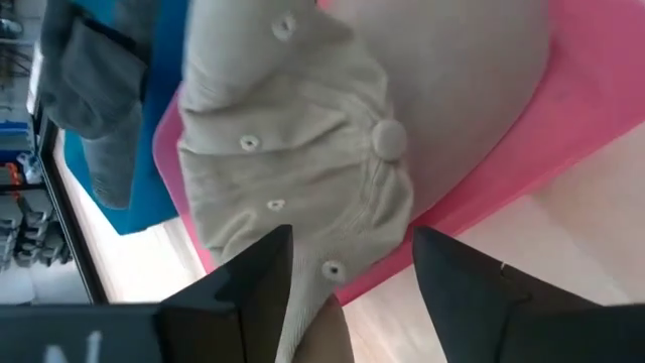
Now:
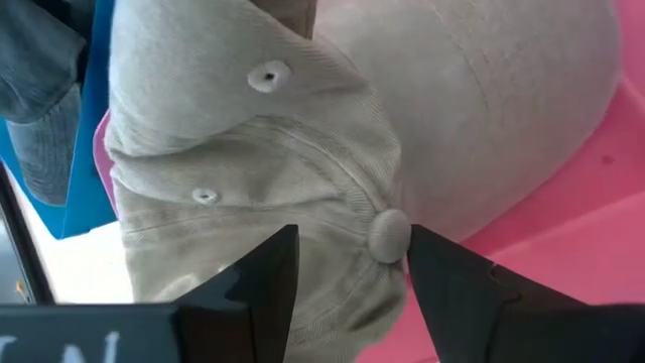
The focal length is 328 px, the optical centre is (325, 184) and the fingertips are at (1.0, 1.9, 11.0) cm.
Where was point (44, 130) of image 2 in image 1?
[113, 142]
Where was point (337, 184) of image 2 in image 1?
[343, 109]
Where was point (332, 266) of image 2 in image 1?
[353, 184]
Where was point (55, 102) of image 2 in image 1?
[123, 117]
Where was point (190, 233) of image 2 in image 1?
[239, 186]
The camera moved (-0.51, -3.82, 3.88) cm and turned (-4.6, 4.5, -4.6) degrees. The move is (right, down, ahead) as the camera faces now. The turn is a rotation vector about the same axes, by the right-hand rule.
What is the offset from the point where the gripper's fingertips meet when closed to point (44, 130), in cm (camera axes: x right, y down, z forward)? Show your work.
Same point in image 1: (113, 142)
Lens distortion: small
With the camera's turn undone = (113, 142) rotated by (4.6, -4.5, 4.6) degrees = (76, 92)
Parallax in y = 92 - 130 = -38 px
Pixels from centre = 92 - 184 = -92 px
Depth = (focal length · move down - pixels from centre · move ahead) / parallax = (328 · (-3.82) - (-92) · 3.88) / (-38) = (-1252.96 - (-356.96)) / (-38) = -896 / (-38) = 23.6 cm
Right of the camera ≈ -20.5 cm
Down from the camera ≈ -4.0 cm
Offset = (right, down, depth) - fingertips = (-20.5, -4.0, 23.6) - (1.0, 1.9, 11.0) = (-21.5, -5.9, 12.6) cm
If I closed now, would that point be between the fingertips? no
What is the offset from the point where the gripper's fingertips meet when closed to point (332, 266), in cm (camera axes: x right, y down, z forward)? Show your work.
Same point in image 1: (353, 184)
Lens distortion: small
With the camera's turn undone = (353, 184) rotated by (4.6, -4.5, 4.6) degrees = (328, 159)
Parallax in y = 159 - 266 = -107 px
Pixels from centre = 159 - 184 = -25 px
Depth = (focal length · move down - pixels from centre · move ahead) / parallax = (328 · (-3.82) - (-25) · 3.88) / (-107) = (-1252.96 - (-97)) / (-107) = -1155.96 / (-107) = 10.8 cm
Right of the camera = (x - centre x) · depth / focal length = (332 - 325) · 10.8 / 328 = 0.2 cm
Down from the camera = (y - centre y) · depth / focal length = (266 - 184) · 10.8 / 328 = 2.7 cm
Offset = (right, down, depth) - fingertips = (0.2, 2.7, 10.8) - (1.0, 1.9, 11.0) = (-0.8, 0.8, -0.2) cm
If I closed now, would that point be between the fingertips? yes
